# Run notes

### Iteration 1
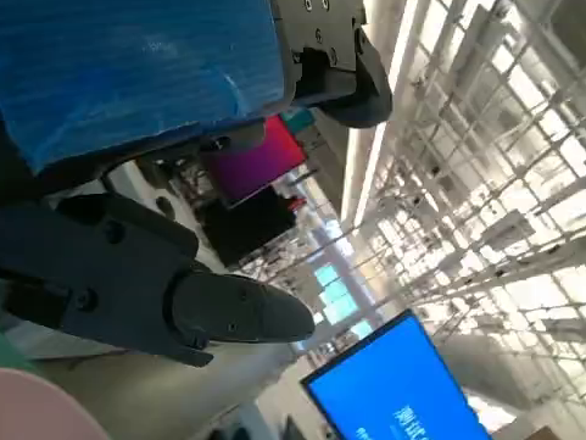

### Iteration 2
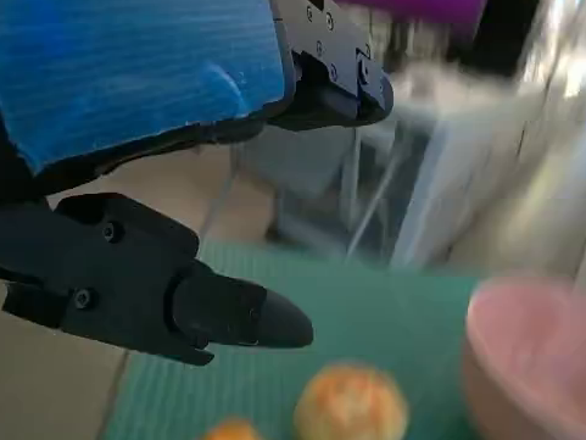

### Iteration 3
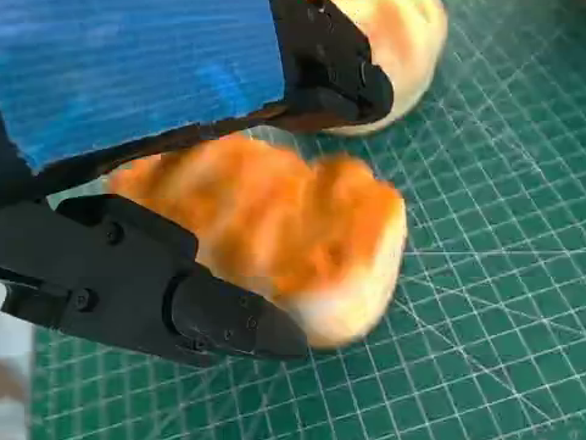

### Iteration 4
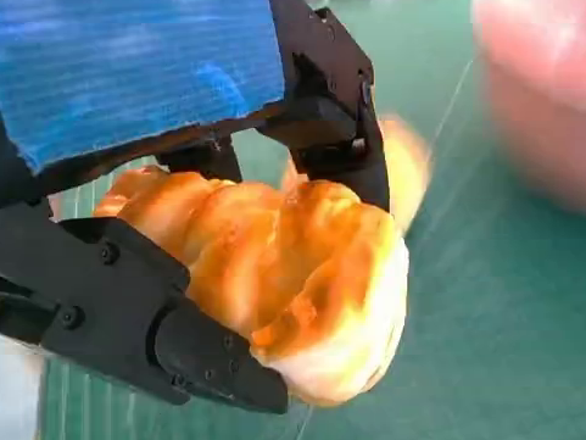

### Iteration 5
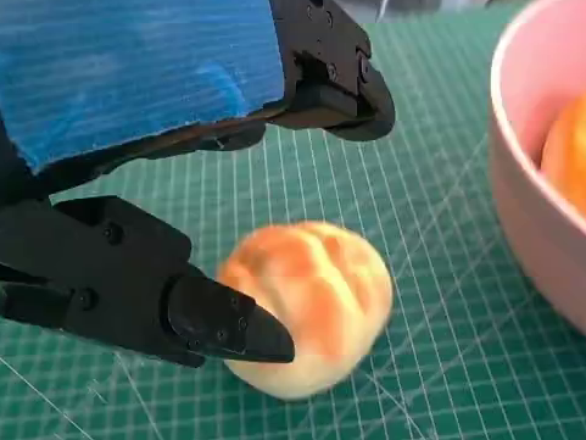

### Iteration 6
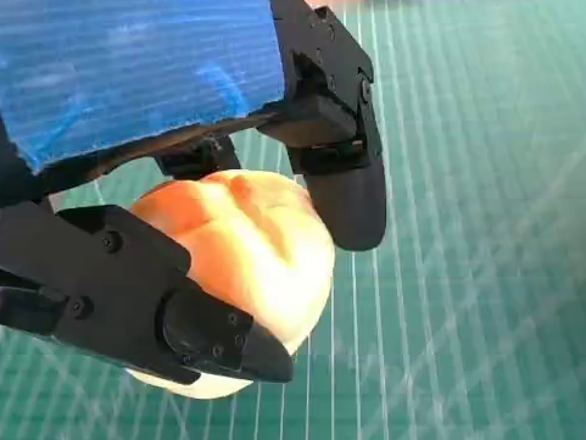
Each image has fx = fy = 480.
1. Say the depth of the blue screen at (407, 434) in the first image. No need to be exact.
4 ft
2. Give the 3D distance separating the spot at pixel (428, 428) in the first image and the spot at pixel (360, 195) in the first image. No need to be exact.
15 ft
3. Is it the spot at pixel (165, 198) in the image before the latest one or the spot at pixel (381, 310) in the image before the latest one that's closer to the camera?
the spot at pixel (381, 310) in the image before the latest one
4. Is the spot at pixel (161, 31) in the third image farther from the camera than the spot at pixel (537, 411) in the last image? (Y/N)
N
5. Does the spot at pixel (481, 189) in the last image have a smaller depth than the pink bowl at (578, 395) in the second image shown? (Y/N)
Y
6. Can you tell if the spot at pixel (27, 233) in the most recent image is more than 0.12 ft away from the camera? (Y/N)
Y
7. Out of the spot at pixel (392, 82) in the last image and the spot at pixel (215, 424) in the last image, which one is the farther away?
the spot at pixel (392, 82) in the last image
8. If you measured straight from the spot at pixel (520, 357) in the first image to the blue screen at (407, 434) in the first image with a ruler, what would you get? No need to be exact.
16 ft
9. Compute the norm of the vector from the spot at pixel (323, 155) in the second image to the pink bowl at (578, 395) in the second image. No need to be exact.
3 ft
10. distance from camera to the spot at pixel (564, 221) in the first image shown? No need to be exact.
12 ft
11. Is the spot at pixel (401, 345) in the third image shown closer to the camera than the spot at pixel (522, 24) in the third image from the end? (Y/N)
Y
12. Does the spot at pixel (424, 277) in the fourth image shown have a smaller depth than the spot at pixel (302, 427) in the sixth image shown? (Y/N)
N
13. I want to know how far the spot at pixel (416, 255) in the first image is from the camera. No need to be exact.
19 ft
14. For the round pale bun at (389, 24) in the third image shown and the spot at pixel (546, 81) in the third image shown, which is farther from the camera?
the spot at pixel (546, 81) in the third image shown
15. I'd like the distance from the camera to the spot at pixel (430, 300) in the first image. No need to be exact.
19 ft
